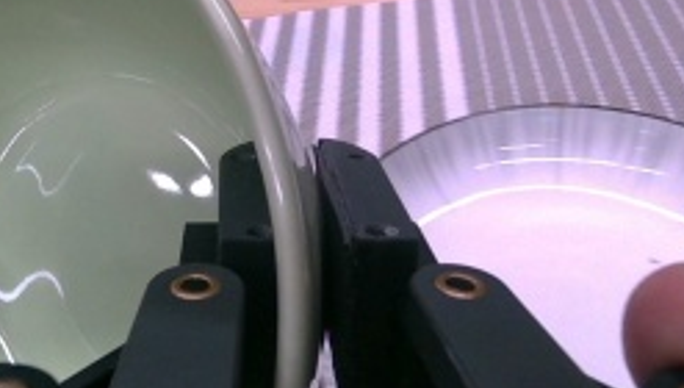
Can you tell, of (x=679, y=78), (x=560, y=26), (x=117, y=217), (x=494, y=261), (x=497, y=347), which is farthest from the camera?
(x=560, y=26)

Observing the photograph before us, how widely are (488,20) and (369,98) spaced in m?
0.093

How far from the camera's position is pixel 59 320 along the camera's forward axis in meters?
0.168

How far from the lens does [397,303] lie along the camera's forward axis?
7.8cm

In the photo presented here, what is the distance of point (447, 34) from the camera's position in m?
0.369

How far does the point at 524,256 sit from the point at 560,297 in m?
0.021

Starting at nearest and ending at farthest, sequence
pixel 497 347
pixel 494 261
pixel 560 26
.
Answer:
pixel 497 347, pixel 494 261, pixel 560 26

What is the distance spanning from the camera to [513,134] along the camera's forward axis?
0.275m

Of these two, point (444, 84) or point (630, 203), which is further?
point (444, 84)

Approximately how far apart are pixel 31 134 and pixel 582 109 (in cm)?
21.9

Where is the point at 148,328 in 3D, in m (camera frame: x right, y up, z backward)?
(-0.021, -0.015, -0.064)

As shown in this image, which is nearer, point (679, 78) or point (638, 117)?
point (638, 117)

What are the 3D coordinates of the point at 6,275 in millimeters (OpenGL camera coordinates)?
(-100, -25, -168)

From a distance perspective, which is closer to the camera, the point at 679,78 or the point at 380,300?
the point at 380,300

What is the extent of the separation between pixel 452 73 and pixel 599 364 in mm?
174

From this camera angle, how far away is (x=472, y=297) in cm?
7.3

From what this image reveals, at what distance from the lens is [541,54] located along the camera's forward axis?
0.346 meters

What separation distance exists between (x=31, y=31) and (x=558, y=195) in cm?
21.5

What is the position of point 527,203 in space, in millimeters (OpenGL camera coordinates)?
(77, -4, -271)

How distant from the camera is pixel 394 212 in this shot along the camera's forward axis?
8.3 centimetres

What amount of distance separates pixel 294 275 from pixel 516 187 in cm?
21.2

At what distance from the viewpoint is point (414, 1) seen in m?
0.399

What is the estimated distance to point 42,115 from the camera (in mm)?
166
